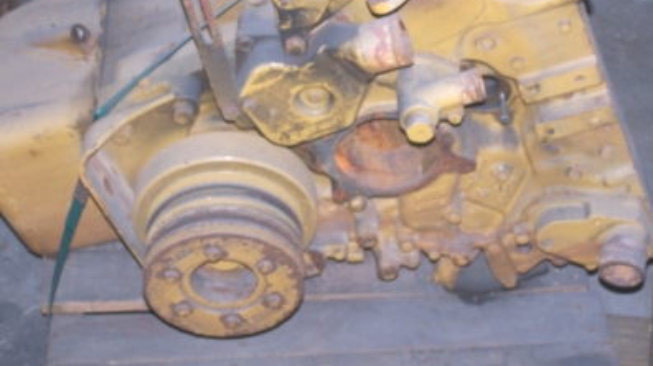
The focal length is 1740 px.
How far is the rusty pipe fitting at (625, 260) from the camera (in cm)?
199.7
